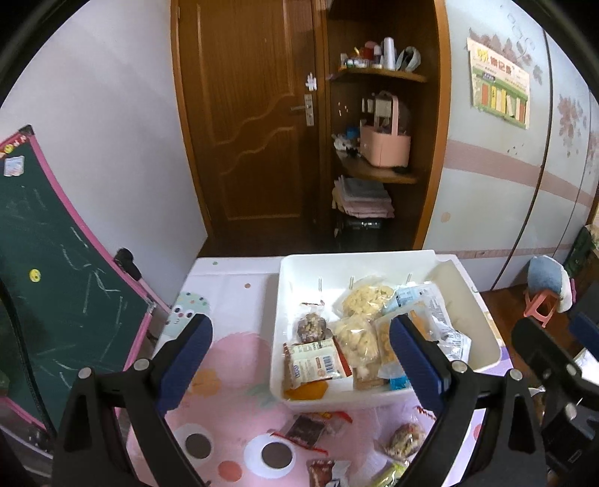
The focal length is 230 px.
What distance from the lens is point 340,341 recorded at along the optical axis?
0.305 meters

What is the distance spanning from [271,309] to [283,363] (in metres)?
0.139

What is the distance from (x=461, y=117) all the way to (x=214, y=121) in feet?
4.270

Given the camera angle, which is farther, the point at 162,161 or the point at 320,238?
the point at 320,238

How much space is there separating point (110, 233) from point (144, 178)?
350 millimetres

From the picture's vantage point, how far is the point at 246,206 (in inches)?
61.30

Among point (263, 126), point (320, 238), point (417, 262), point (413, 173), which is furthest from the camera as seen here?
point (320, 238)

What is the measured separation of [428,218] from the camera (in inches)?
32.84

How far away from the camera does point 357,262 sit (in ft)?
1.302

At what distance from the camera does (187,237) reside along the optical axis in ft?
4.504

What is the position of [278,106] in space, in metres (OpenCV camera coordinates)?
(-0.111, -0.852, 1.131)

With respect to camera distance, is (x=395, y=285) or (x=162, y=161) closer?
(x=395, y=285)

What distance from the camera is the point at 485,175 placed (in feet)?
2.282

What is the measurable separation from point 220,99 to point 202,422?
4.827ft

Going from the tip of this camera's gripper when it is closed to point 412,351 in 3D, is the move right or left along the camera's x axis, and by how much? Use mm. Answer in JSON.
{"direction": "right", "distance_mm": 48}

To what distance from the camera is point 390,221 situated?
113.4 cm

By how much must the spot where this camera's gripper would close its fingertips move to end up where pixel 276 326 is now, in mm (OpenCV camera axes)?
(-26, 56, 149)

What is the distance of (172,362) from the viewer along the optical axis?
68mm

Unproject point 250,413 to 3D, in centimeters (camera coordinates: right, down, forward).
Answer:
(-6.7, 22.4, 26.3)

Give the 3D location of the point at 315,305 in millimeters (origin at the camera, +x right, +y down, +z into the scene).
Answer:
(31, 93, 408)

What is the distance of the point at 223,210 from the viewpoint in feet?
5.169

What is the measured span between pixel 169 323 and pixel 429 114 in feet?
3.258

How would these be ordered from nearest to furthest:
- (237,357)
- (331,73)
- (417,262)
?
(237,357) < (417,262) < (331,73)

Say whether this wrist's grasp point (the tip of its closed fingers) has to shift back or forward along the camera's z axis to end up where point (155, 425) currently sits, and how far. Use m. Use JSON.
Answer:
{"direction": "back", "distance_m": 0.091}

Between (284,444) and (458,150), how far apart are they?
0.999 meters

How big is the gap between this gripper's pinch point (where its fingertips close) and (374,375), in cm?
23.4
